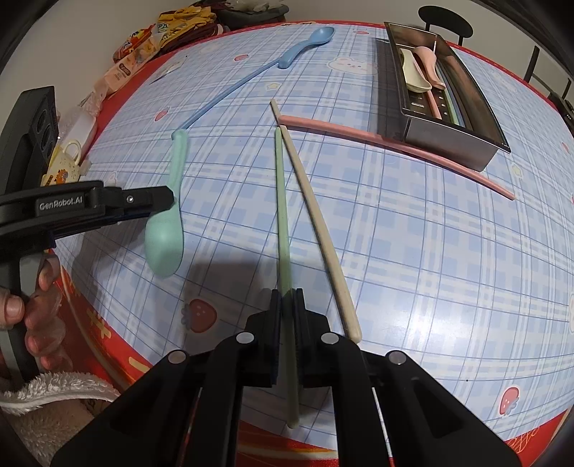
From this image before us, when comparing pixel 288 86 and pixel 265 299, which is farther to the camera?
pixel 288 86

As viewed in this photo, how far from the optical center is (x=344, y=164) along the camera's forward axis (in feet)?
0.51

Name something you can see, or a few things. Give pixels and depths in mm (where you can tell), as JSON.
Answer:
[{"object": "tray", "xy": [492, 126]}, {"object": "pink chopstick", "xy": [395, 144], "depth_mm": 146}, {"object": "blue spoon", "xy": [297, 49], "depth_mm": 215}, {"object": "green chopstick", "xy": [282, 216], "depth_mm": 150}, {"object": "beige chopstick", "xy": [319, 230], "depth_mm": 138}, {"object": "tabletop", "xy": [431, 269], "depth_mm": 117}]

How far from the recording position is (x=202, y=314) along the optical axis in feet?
0.46

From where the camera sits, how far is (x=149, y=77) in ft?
1.21

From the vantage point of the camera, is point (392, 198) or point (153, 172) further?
point (153, 172)

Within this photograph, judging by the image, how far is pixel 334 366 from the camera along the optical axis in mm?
65

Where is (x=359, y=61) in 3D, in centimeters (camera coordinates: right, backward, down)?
(9.6, -20.7, -23.1)

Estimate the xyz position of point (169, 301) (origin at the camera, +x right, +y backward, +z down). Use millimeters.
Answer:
(-89, -148, 48)

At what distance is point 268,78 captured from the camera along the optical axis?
0.725ft

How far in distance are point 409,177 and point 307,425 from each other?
0.18m

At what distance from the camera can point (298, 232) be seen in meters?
0.14

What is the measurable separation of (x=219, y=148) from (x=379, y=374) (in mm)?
208

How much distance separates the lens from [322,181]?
15.4 centimetres

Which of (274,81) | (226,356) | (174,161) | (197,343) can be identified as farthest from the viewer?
(274,81)

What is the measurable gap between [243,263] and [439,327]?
0.445 feet

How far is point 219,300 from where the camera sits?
0.459 feet

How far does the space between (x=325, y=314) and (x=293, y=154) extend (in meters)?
0.12
